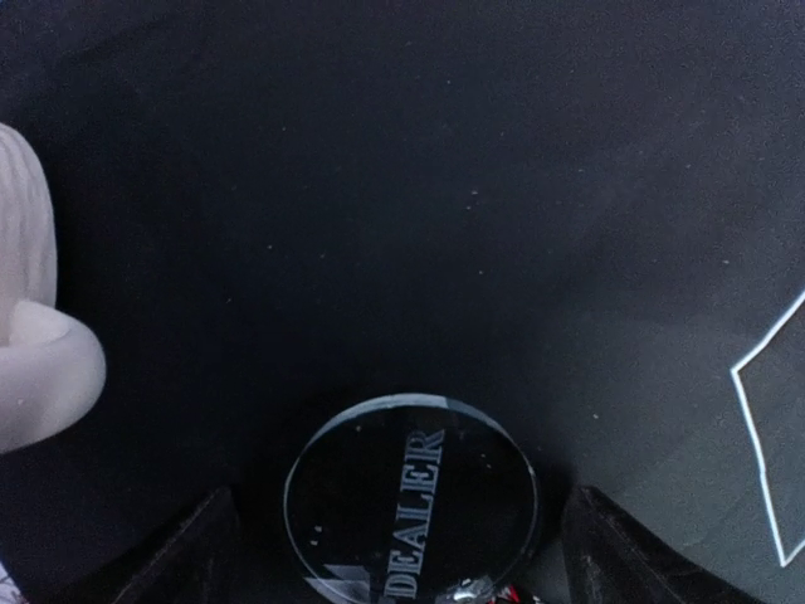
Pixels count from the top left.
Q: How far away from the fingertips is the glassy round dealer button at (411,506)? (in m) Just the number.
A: 0.007
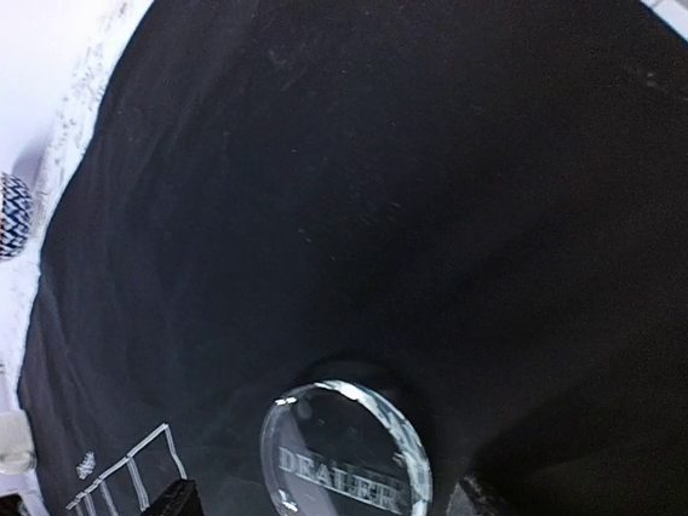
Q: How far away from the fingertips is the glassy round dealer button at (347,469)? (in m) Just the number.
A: 0.023
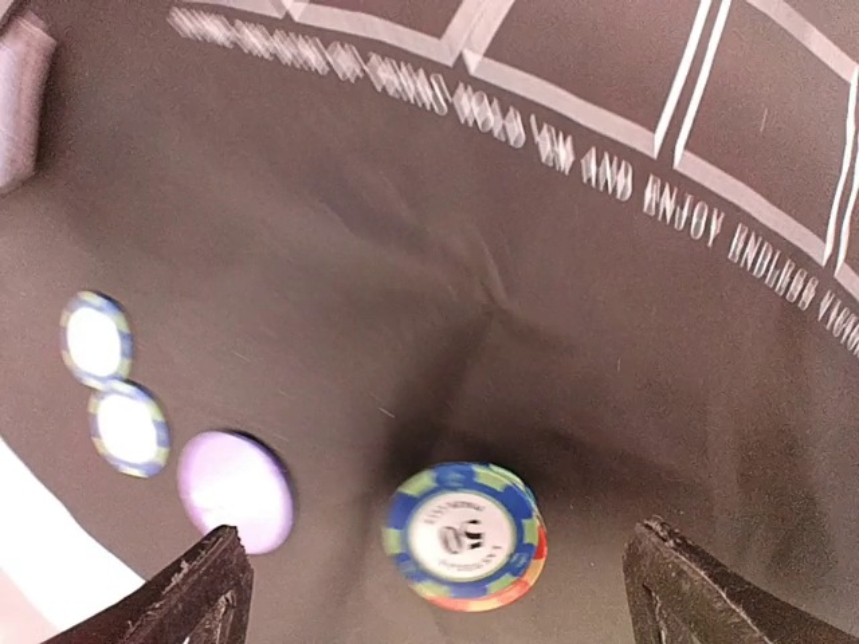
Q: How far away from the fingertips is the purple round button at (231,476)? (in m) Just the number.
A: 0.095
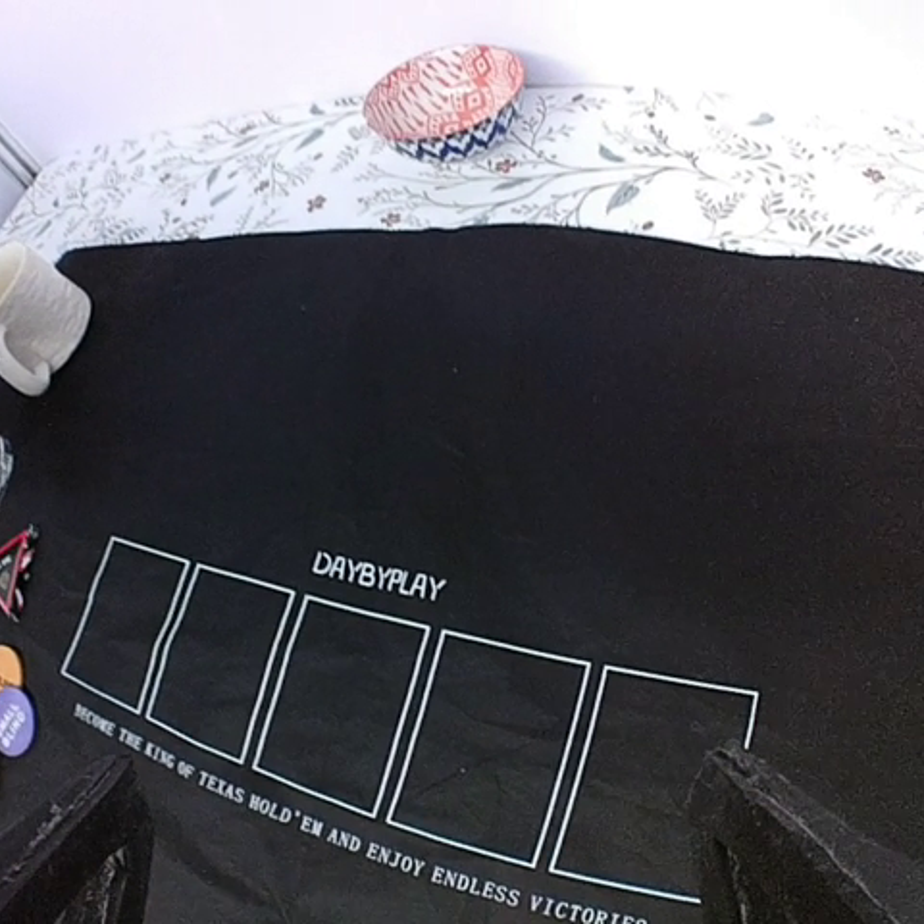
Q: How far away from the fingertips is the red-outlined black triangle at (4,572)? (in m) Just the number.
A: 0.426
